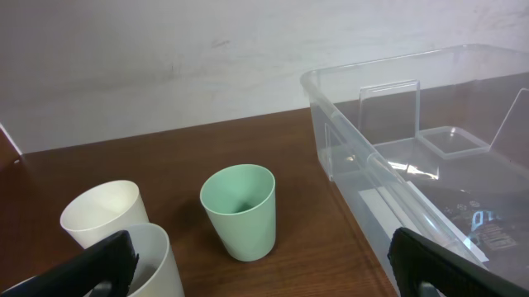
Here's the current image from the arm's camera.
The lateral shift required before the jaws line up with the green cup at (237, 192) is 3.2 centimetres to the left.
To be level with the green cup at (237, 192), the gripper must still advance 19.0 centimetres.
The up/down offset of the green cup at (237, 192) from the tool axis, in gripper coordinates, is 11.2 centimetres down.
